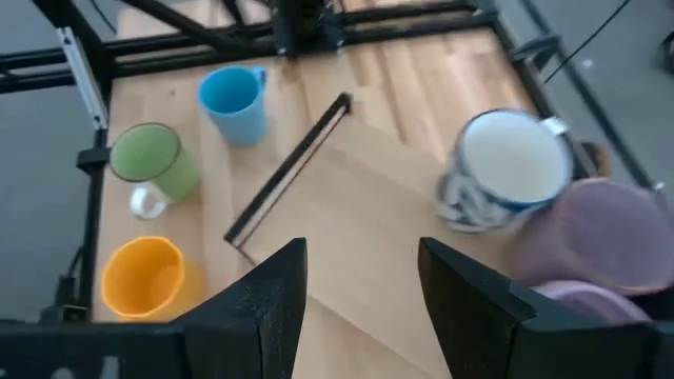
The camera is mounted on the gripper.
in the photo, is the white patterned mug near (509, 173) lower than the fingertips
No
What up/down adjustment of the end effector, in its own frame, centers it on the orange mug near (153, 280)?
Down by 20.7 cm
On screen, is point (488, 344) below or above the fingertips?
Below
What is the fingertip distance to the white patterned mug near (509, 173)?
19.3 cm
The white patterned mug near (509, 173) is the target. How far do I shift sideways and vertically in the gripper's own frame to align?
Right by 12.1 cm / down by 2.1 cm
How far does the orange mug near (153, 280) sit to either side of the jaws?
Left by 24.5 cm
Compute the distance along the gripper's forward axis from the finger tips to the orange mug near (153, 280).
27.6 cm
